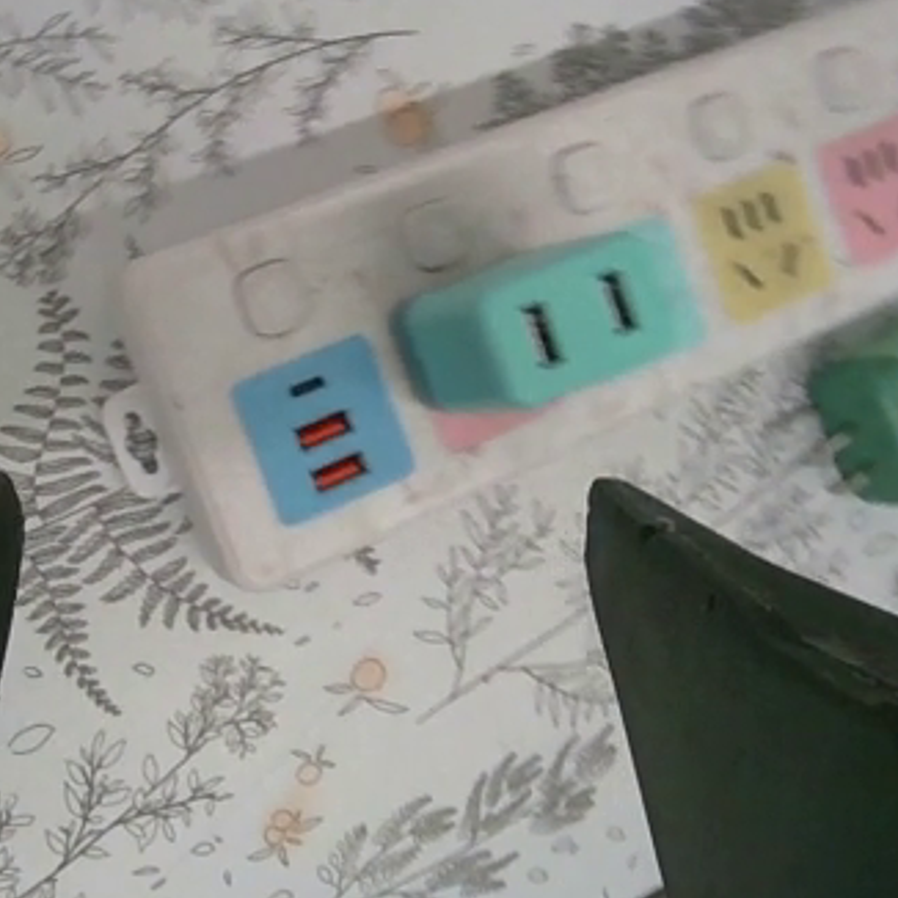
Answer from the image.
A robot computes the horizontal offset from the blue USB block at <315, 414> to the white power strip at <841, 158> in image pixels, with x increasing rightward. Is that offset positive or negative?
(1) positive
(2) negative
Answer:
(1) positive
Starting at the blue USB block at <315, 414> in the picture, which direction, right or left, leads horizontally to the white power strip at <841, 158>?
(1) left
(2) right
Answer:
(2) right
